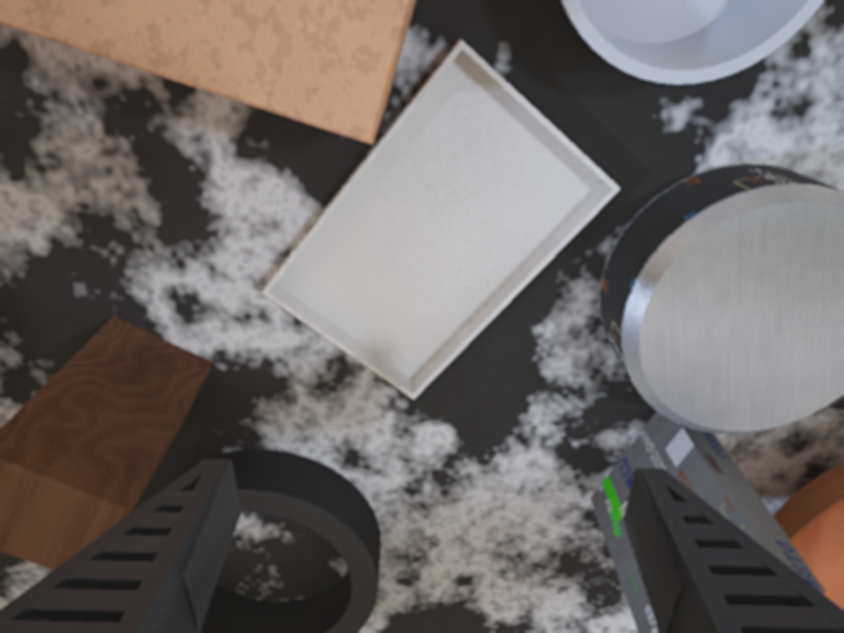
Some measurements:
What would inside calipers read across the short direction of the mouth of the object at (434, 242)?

6 centimeters

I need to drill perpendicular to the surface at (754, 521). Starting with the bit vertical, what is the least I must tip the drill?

90°

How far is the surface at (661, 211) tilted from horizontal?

90°

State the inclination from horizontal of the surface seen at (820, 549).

0°

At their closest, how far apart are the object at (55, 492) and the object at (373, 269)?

4 centimeters

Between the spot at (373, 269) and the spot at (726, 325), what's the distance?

11 centimeters

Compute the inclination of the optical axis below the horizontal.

64°

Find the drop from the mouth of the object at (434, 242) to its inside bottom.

1 centimeter

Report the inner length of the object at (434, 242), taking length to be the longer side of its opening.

10 centimeters

